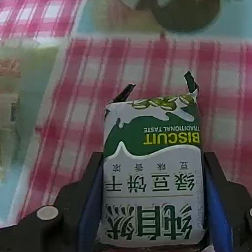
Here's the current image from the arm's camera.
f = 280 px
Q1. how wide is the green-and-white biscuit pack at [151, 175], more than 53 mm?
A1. No

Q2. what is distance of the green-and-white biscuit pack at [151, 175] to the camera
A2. Approx. 99 mm

